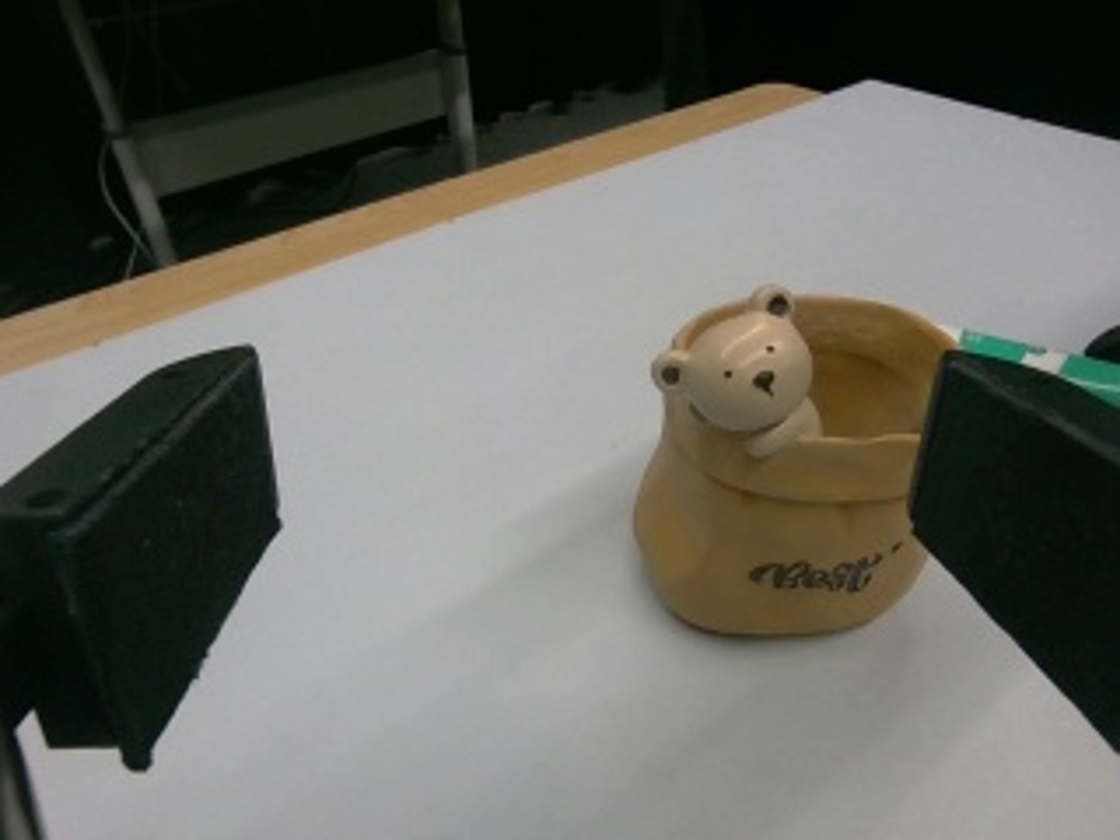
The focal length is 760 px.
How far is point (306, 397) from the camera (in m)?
0.328
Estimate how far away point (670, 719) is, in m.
0.207
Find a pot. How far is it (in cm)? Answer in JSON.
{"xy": [789, 509], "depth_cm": 18.8}
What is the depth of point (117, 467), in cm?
6.8
